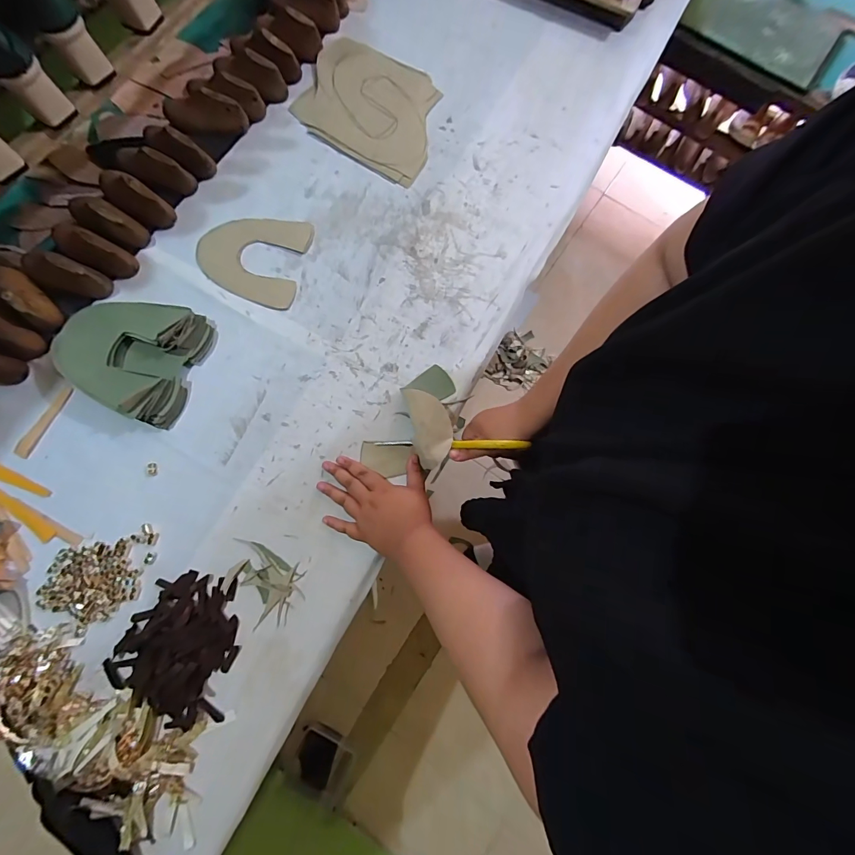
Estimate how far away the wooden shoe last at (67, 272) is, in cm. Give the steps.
Endpoints: (21, 261), (112, 292)
Physical size: about 14.2 cm
Apparent size = sqrt((112 - 21)^2 + (292 - 261)^2) = 96 px
Focal length: about 390 px
Depth = focal length * physical size / apparent size = 390 * 14.2 / 96 = 57.7 cm
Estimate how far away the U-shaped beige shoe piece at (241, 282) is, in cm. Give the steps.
Endpoints: (196, 246), (311, 246)
Physical size: about 18.3 cm
Apparent size = 311 - 196 = 115 px
Depth = focal length * physical size / apparent size = 390 * 18.3 / 115 = 62.1 cm
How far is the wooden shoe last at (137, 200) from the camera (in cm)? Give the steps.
Endpoints: (100, 173), (174, 225)
Physical size: about 13.9 cm
Apparent size = sqrt((174 - 100)^2 + (225 - 173)^2) = 90 px
Depth = focal length * physical size / apparent size = 390 * 13.9 / 90 = 60.2 cm
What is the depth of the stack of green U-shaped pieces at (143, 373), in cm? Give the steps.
Endpoints: (56, 336), (187, 400)
Physical size: about 21.1 cm
Apparent size = sqrt((187 - 56)^2 + (400 - 336)^2) = 146 px
Depth = focal length * physical size / apparent size = 390 * 21.1 / 146 = 56.4 cm
